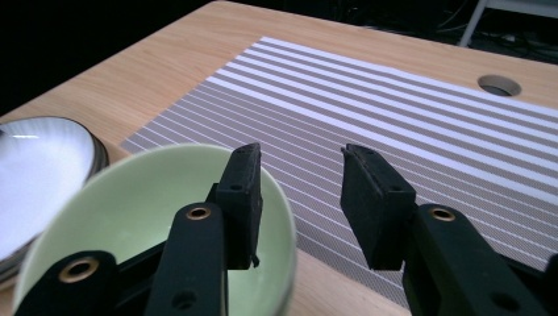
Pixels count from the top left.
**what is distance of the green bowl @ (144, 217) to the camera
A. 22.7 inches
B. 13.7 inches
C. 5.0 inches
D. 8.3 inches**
D

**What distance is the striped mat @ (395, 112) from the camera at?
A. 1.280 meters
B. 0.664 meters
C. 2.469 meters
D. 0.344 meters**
D

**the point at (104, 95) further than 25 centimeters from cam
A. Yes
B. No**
A

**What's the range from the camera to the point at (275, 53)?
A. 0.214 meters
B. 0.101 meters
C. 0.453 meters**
C

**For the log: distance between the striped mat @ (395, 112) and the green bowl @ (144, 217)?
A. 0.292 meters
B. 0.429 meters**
A

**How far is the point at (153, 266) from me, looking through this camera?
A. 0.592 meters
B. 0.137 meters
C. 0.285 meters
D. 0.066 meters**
D

